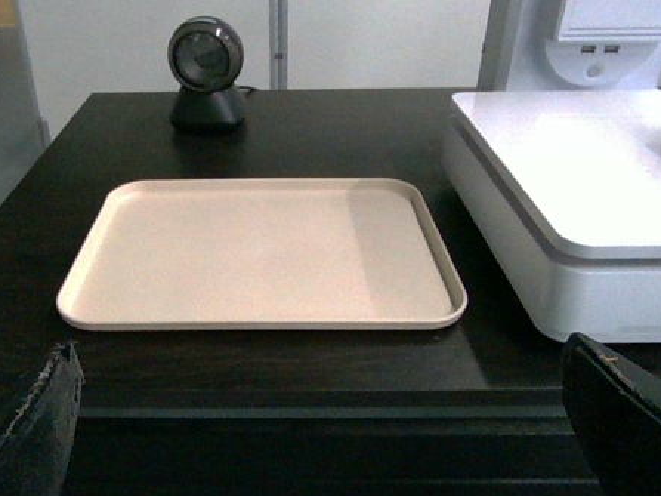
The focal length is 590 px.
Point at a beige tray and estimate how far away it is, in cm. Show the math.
Location: (210, 253)
Endpoints: (78, 255), (447, 253)
Size in pixels = √((447 − 78)² + (255 − 253)²) = 369 px
Actual size ≈ 30.2 cm
Distance from the camera = focal length × actual size ÷ size in pixels = 590 × 30.2 ÷ 369 = 48.3 cm
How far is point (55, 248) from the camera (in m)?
0.525
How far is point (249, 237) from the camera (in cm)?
52.9
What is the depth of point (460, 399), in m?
0.372
